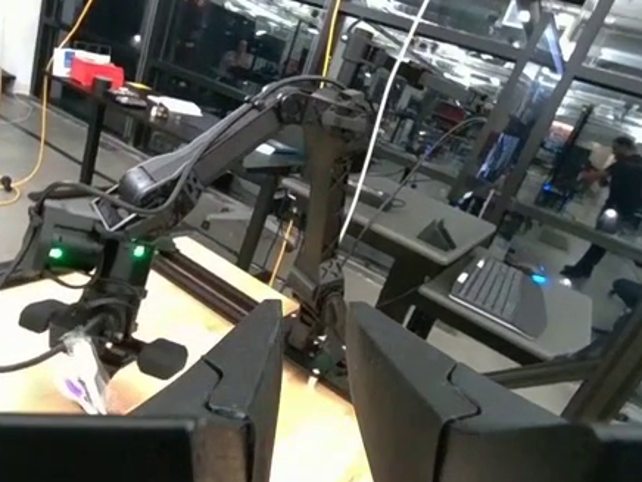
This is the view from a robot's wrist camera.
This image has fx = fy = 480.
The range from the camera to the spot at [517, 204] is 3.53 m.
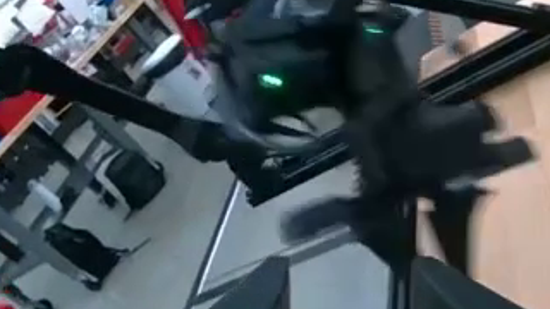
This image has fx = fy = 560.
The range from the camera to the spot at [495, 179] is 0.54 m.
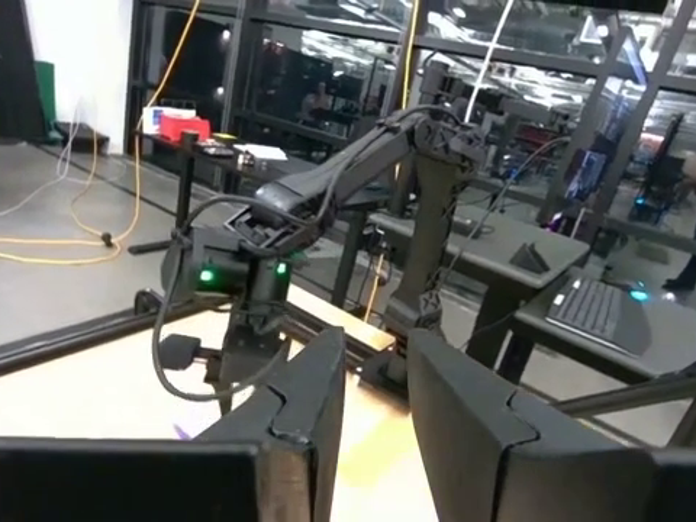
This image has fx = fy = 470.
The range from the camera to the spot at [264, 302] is 0.47 m.
